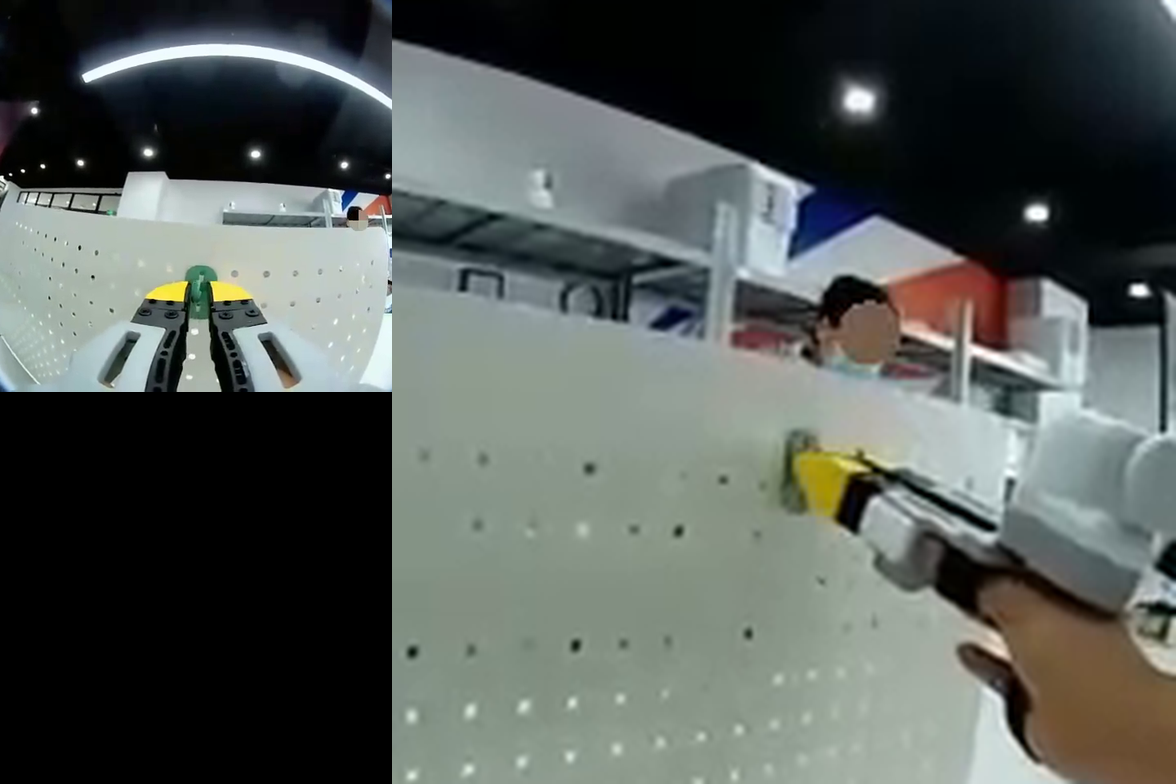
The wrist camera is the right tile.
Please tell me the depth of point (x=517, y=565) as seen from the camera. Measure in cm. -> About 32.8 centimetres.
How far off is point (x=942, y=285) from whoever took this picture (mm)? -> The camera is 4942 millimetres from point (x=942, y=285).
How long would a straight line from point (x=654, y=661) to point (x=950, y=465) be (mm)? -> I'd say 256 millimetres.
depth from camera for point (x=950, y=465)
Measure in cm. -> Depth: 55.1 centimetres.
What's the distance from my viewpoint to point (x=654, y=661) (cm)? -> 37.5 centimetres from the camera.
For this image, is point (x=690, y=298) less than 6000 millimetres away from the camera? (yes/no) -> yes
